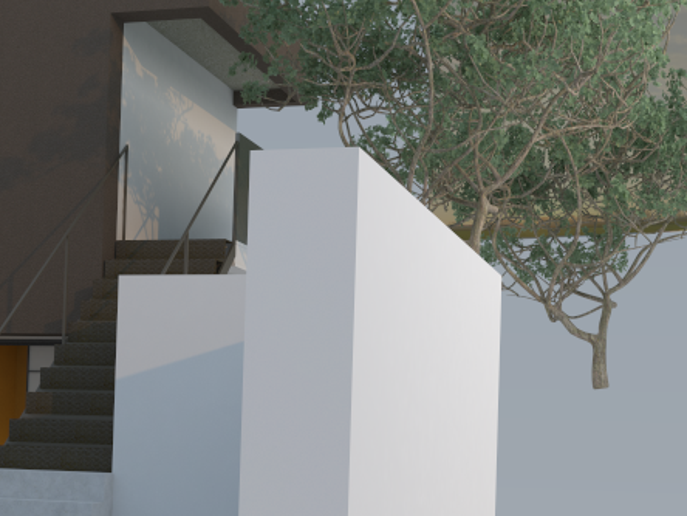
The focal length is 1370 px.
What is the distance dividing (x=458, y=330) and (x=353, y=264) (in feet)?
8.24

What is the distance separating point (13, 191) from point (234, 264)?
225 cm

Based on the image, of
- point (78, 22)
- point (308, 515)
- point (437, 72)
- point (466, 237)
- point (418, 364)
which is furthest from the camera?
point (466, 237)

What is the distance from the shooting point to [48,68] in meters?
13.3

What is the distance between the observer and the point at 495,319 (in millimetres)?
9634

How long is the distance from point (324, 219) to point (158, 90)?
8.76m

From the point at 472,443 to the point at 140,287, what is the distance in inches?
121

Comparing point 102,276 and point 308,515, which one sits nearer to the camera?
point 308,515

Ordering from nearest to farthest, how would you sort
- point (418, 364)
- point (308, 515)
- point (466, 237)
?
point (308, 515) → point (418, 364) → point (466, 237)

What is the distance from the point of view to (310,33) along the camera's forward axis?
11741mm

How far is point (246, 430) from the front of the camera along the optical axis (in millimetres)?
5822

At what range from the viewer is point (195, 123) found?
15.3 m

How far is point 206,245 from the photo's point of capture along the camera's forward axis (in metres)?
12.9

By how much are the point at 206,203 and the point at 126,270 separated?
2931mm

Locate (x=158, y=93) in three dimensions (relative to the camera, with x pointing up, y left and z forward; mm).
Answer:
(1671, 1906, 14300)

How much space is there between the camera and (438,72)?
1222 centimetres

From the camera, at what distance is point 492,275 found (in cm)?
949

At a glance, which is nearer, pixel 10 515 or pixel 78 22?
pixel 10 515

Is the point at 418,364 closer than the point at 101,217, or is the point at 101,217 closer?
the point at 418,364

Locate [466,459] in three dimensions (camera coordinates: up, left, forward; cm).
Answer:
(-126, -77, 848)

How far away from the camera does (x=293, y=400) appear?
579 cm

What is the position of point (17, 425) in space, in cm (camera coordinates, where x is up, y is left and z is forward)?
(-135, 265, 1098)

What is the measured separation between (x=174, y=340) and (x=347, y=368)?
185 inches
